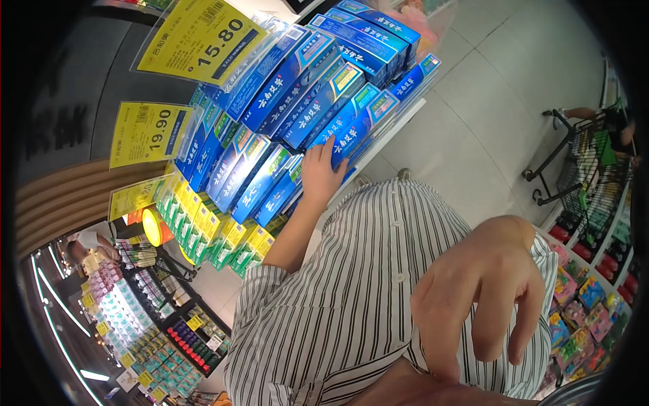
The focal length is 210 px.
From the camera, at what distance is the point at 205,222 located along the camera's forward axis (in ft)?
1.526

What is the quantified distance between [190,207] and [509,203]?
1801 mm

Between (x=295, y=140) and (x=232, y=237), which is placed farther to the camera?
(x=232, y=237)

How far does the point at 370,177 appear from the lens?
1367 mm

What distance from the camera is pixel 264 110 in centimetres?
31.3

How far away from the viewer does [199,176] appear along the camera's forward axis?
1.392ft

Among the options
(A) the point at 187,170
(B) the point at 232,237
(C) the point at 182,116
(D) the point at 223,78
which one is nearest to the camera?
(D) the point at 223,78

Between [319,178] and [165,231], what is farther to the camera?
[165,231]

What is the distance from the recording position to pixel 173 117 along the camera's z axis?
32.0 centimetres

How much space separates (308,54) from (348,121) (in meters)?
0.192

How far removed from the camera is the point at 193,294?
220.8cm

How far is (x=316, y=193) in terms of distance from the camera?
0.416m

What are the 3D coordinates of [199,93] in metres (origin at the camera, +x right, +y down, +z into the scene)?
(-0.322, -0.288, 0.363)

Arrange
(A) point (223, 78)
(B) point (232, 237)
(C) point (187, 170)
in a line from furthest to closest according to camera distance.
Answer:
(B) point (232, 237) → (C) point (187, 170) → (A) point (223, 78)

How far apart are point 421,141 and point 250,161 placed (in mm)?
1105

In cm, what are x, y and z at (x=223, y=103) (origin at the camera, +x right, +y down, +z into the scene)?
(-21.6, -21.6, 32.9)

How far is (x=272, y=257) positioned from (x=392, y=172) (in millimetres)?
1093

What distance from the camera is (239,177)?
42.7 centimetres

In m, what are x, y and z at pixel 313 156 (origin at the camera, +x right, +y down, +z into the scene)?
(-0.038, -0.115, 0.416)

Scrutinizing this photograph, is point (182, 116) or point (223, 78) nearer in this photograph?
point (223, 78)

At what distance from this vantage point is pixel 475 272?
9.5 centimetres

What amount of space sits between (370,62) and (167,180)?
59.4cm

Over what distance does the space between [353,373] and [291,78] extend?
0.401 meters
